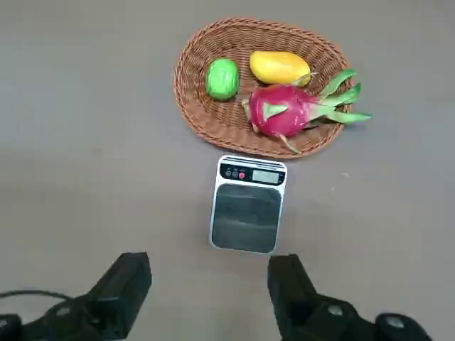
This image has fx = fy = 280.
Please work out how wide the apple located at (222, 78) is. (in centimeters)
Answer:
roughly 6.4cm
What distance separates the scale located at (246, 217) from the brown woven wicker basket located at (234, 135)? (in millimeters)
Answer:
Straight line: 178mm.
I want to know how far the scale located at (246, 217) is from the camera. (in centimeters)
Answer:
59.3cm.
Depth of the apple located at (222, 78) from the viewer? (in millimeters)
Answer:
I'd say 510mm.
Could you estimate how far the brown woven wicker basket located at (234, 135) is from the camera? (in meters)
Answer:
I'd estimate 0.567m.
